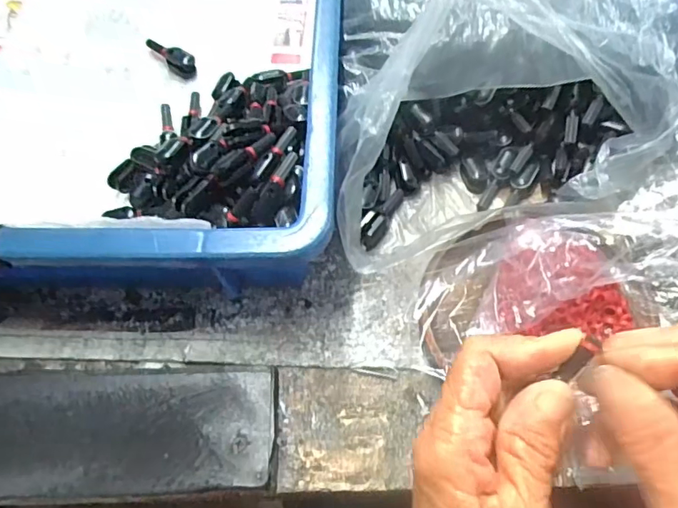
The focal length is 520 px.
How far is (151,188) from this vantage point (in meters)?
0.297

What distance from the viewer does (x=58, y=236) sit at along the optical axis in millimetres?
235

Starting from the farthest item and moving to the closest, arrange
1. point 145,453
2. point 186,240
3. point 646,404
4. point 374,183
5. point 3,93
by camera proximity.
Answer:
1. point 3,93
2. point 374,183
3. point 145,453
4. point 186,240
5. point 646,404

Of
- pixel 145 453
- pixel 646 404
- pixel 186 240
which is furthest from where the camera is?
pixel 145 453

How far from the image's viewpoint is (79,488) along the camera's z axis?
0.805 ft

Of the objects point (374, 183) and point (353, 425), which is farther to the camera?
point (374, 183)

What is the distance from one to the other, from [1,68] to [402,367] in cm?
34.7

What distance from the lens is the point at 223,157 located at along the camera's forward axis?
27.7cm

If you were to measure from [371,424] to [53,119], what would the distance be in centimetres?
28.3

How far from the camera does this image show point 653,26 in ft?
0.877

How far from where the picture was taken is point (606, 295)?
10.20 inches

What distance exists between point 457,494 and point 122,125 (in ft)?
0.990

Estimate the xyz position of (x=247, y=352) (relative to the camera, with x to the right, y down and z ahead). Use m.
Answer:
(-0.049, 0.053, 0.281)

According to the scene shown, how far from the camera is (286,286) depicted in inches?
11.75

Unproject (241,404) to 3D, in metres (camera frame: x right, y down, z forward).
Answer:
(-0.048, 0.074, 0.259)

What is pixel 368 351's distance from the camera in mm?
278

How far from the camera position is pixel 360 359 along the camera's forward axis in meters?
0.276

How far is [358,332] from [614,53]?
0.615ft

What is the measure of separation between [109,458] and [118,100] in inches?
9.03

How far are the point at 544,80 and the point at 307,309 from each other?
0.186m

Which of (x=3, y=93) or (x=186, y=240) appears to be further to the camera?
(x=3, y=93)

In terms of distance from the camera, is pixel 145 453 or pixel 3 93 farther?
pixel 3 93

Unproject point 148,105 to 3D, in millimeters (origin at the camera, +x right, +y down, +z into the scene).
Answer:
(-129, -101, 357)
